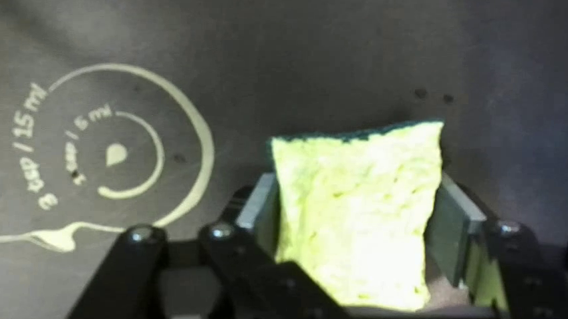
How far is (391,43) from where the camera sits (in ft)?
0.495

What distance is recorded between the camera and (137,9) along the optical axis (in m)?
0.137

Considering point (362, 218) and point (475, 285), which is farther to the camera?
point (362, 218)

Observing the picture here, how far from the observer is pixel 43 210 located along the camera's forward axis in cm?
15.6

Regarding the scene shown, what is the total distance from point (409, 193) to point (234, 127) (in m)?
0.057

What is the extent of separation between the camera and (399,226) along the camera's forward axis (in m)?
0.152

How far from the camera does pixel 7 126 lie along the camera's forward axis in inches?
5.68

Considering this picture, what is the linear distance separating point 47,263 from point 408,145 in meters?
0.125

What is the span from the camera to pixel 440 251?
0.150 m

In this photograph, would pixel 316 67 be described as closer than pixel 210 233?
No

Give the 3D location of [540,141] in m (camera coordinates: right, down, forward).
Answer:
(0.085, -0.006, 0.169)

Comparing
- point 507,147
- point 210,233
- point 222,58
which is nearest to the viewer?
point 210,233

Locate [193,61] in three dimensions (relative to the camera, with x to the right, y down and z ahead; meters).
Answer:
(-0.027, -0.030, 0.145)

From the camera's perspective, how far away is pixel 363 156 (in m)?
0.148

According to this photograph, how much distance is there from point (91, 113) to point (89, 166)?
1.8 centimetres

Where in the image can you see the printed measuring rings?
[207,149]

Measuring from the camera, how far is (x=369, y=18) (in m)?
0.147

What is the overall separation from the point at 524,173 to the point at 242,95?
0.330 feet
